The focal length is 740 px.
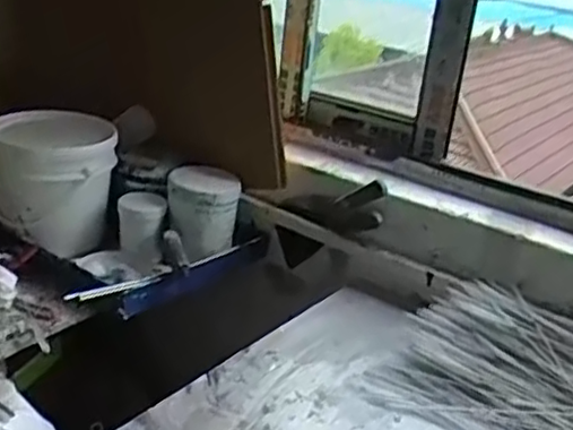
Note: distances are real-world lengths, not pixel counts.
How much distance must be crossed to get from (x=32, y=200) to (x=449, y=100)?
0.605 m

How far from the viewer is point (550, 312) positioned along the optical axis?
3.091 ft

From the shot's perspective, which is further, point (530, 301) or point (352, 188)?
point (352, 188)

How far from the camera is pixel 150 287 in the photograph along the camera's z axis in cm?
100.3

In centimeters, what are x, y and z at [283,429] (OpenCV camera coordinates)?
(-0.4, 23.3, 80.9)

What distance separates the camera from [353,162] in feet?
3.548

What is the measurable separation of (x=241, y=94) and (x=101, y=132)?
0.723ft

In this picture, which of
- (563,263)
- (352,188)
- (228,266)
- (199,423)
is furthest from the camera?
(228,266)

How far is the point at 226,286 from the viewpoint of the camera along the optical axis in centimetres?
127.2

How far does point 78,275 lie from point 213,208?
21.4 cm

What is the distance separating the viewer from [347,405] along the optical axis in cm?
85.5

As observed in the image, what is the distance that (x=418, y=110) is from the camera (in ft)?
3.525

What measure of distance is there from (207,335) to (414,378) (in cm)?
52.6

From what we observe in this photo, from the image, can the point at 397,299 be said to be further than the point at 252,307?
No

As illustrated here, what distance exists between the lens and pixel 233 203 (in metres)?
1.106

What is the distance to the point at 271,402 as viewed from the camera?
0.846 m

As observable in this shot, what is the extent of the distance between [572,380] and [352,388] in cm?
25.2

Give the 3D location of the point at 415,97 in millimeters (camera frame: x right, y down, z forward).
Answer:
(184, -168, 1072)

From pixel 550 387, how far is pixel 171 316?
2.264ft

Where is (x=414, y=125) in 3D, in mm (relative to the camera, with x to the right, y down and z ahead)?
(186, -131, 1093)

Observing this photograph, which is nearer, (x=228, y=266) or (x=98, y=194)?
(x=98, y=194)

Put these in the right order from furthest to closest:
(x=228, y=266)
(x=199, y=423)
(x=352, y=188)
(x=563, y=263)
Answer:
(x=228, y=266)
(x=352, y=188)
(x=563, y=263)
(x=199, y=423)

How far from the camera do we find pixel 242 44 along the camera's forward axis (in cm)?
108.2
